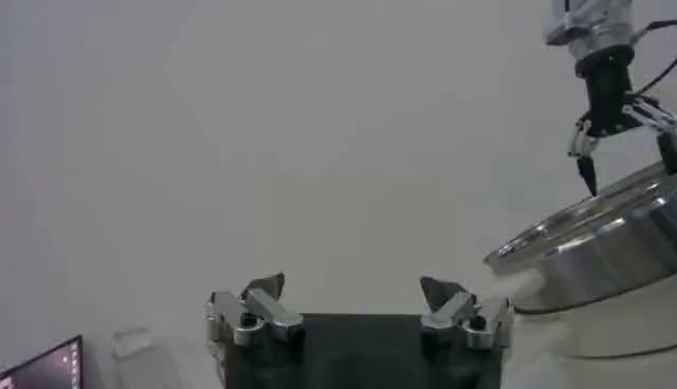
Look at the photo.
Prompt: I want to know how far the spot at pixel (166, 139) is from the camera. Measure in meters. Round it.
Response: about 0.71 m

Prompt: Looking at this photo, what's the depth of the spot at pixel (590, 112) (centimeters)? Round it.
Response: about 50 cm

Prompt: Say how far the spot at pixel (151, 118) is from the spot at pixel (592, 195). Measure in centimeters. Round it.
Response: about 81 cm

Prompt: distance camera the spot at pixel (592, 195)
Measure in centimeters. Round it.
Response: about 53 cm

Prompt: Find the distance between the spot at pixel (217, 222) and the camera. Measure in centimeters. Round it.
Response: about 69 cm

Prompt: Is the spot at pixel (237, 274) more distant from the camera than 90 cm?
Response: no

